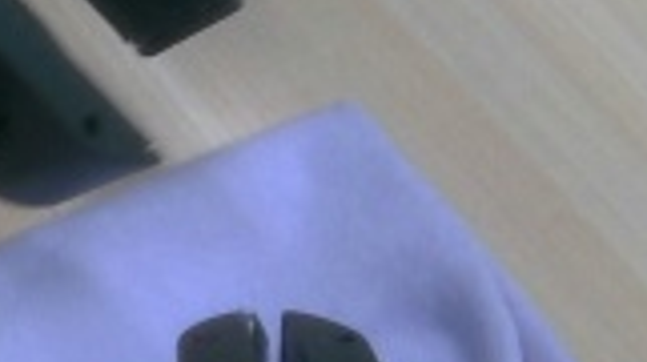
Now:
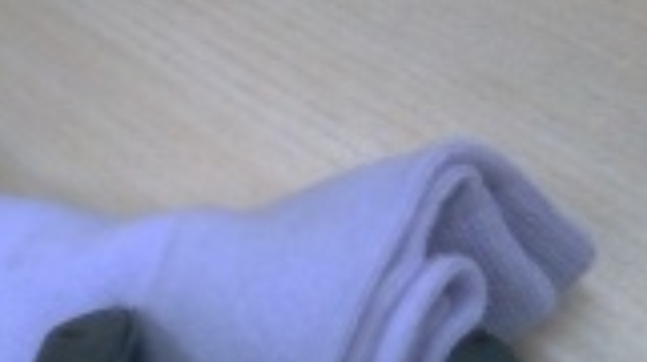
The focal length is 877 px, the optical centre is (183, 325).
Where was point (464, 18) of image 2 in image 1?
out of view
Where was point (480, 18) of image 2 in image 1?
out of view
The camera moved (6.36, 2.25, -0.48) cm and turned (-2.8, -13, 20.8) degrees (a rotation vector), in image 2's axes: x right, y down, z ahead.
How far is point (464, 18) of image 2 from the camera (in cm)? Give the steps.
Same point in image 1: out of view, so can't triangulate
Depth ≈ 12.8 cm
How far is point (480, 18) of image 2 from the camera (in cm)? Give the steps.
Same point in image 1: out of view, so can't triangulate
Depth ≈ 12.8 cm
